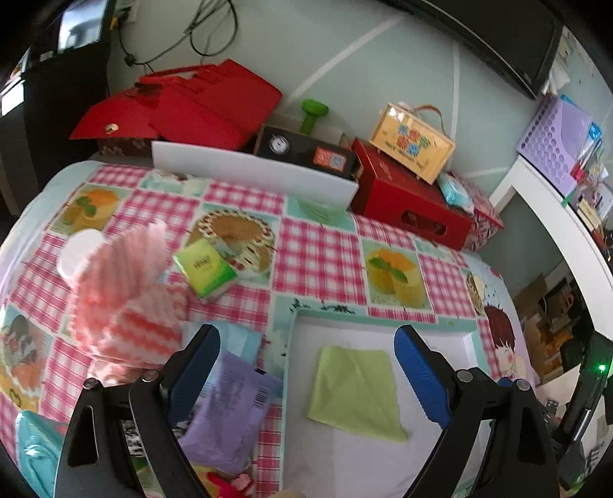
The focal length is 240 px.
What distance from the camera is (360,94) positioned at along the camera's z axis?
501 mm

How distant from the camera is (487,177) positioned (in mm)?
629

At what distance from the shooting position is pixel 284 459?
15.2 cm

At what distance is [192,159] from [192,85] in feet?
0.498

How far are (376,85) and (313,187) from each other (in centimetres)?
39.3

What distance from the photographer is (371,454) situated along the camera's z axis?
169 mm

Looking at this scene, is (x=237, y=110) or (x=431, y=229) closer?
(x=237, y=110)

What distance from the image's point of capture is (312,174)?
387mm

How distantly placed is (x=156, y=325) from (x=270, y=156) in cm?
31.8

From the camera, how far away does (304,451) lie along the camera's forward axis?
0.161 meters

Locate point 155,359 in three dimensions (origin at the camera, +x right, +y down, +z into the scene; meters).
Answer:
(-0.116, 0.074, 0.144)

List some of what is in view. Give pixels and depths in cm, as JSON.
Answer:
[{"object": "green box", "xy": [205, 270], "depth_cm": 22.5}, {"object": "table", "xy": [322, 245], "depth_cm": 32.4}, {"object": "pink striped cloth", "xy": [127, 299], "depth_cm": 13.8}, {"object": "purple pack", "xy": [230, 414], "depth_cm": 14.8}, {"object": "green cloth", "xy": [354, 387], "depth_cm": 20.9}]

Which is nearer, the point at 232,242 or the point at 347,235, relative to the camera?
the point at 232,242

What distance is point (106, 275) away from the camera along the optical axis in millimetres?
122

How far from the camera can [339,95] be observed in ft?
1.677

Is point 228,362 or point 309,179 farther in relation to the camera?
point 309,179

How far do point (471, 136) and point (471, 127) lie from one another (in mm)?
35

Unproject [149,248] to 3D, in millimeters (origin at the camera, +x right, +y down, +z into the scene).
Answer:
(-140, -13, 177)
